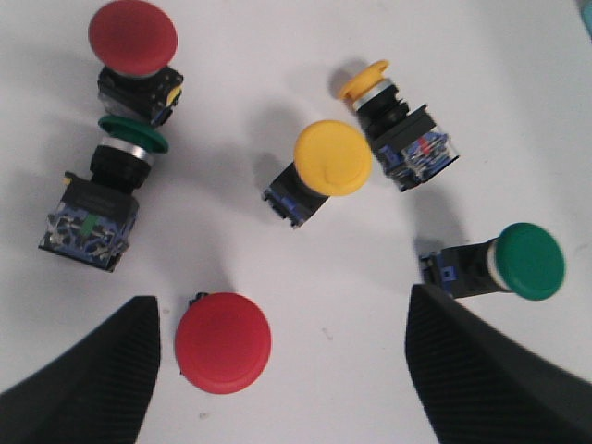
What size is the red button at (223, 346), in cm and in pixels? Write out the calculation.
Physical size ≈ 4.0 cm
Opposite edges: (223, 293), (223, 393)
Size in pixels = 393 − 293 = 100 px
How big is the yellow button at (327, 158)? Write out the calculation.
Physical size ≈ 3.8 cm
Opposite edges: (294, 158), (371, 158)
Size in pixels = 371 − 294 = 77 px
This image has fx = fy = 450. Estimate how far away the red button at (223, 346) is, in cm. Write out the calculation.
Depth = focal length × physical size / size in pixels = 450 × 4.0 / 100 = 18.0 cm
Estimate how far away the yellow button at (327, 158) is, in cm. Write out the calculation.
Depth = focal length × physical size / size in pixels = 450 × 3.8 / 77 = 22.2 cm
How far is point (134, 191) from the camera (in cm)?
27.1
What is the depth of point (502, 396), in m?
0.07
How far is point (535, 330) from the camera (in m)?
0.32
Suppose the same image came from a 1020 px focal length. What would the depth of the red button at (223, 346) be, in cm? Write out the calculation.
Depth = focal length × physical size / size in pixels = 1020 × 4.0 / 100 = 40.8 cm
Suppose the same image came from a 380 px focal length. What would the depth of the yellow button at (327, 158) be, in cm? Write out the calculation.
Depth = focal length × physical size / size in pixels = 380 × 3.8 / 77 = 18.8 cm
